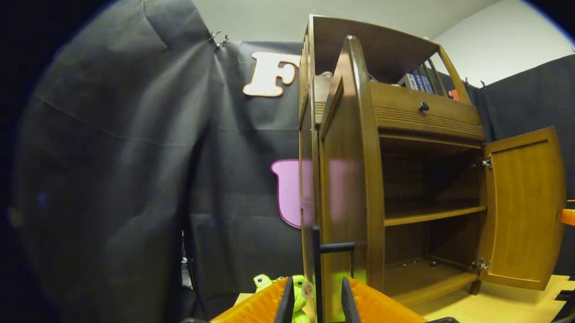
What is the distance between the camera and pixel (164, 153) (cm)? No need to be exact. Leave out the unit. 49
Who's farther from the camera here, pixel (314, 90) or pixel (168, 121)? pixel (168, 121)
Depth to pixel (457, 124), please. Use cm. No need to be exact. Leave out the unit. 42
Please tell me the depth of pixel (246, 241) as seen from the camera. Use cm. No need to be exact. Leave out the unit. 70
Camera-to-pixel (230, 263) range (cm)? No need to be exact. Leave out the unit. 66
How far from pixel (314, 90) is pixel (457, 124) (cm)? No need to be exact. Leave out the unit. 40
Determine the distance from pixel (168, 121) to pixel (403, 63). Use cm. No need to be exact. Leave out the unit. 96
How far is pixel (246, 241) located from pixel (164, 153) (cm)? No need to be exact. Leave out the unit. 45
